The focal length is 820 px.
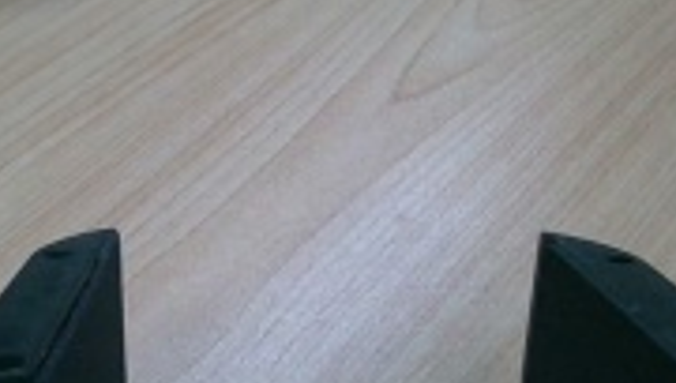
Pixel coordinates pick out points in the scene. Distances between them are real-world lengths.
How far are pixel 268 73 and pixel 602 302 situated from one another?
0.12 meters

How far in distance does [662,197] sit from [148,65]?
11.6 centimetres

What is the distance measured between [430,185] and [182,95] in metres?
0.06

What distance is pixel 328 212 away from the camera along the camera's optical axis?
0.534ft

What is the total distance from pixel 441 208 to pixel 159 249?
56 mm

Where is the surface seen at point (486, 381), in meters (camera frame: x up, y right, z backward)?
(-0.032, 0.024, -0.138)

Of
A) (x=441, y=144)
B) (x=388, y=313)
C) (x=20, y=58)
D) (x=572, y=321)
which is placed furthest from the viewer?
(x=20, y=58)

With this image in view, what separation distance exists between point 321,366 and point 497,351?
30 millimetres

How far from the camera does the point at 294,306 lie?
0.15 meters

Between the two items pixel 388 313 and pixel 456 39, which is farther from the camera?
pixel 456 39

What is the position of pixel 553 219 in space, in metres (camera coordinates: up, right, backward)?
(-0.006, 0.041, -0.161)

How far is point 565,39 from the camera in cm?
19.6

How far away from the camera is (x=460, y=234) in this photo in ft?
0.52

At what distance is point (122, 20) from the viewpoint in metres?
0.20

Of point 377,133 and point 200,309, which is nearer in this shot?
point 200,309

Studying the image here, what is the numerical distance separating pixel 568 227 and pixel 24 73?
0.13 metres

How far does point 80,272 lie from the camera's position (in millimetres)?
85

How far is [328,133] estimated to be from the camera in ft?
0.58

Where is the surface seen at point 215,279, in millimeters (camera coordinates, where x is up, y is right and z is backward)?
(-17, -23, -152)

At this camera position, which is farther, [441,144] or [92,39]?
[92,39]

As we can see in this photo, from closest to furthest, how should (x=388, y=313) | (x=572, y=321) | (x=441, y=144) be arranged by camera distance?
(x=572, y=321) → (x=388, y=313) → (x=441, y=144)

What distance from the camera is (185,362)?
0.14m

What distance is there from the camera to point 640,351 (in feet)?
0.26
